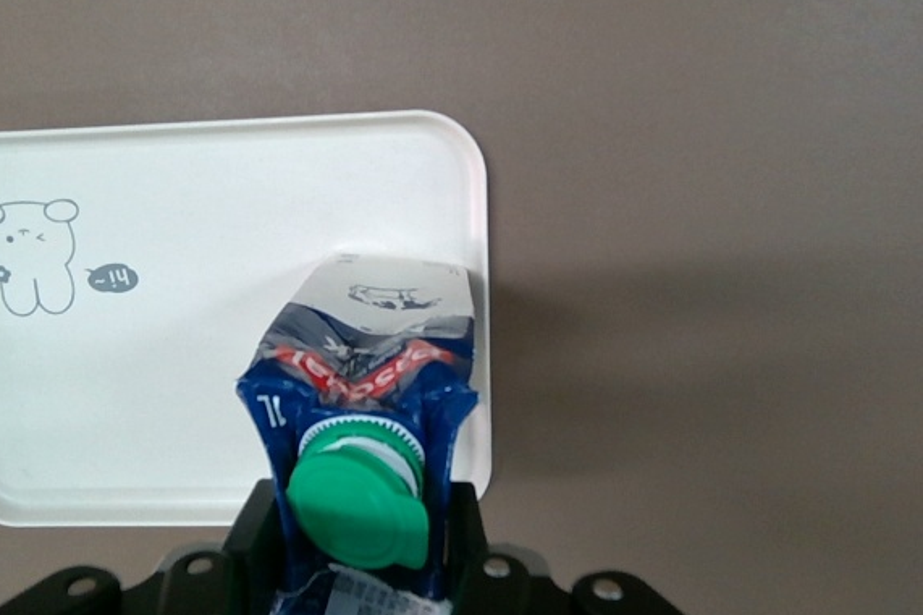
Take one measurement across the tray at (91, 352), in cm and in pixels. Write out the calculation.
Physical size ≈ 22.4 cm
Edge pixels: (189, 124), (209, 523)
Size in pixels = √((209 − 189)² + (523 − 124)²) = 400 px
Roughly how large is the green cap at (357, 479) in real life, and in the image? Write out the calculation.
Physical size ≈ 3.3 cm
Edge pixels: (355, 415), (360, 567)
Size in pixels = √((360 − 355)² + (567 − 415)²) = 152 px
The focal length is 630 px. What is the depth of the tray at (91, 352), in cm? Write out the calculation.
Depth = focal length × physical size ÷ size in pixels = 630 × 22.4 ÷ 400 = 35.3 cm
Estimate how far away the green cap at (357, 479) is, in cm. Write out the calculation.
Depth = focal length × physical size ÷ size in pixels = 630 × 3.3 ÷ 152 = 13.7 cm
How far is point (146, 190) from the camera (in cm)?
33.3
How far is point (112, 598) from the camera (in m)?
0.107
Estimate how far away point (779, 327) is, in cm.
32.8
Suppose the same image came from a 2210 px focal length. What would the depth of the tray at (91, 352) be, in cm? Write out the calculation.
Depth = focal length × physical size ÷ size in pixels = 2210 × 22.4 ÷ 400 = 123.8 cm
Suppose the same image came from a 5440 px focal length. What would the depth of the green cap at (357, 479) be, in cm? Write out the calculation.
Depth = focal length × physical size ÷ size in pixels = 5440 × 3.3 ÷ 152 = 118.1 cm
